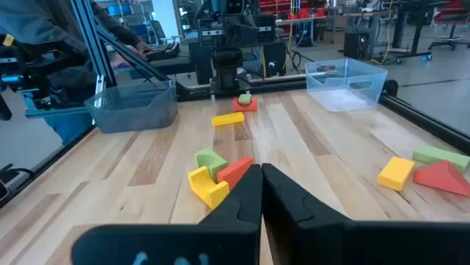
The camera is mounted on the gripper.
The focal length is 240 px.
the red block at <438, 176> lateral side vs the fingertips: right
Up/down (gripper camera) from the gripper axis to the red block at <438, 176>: down
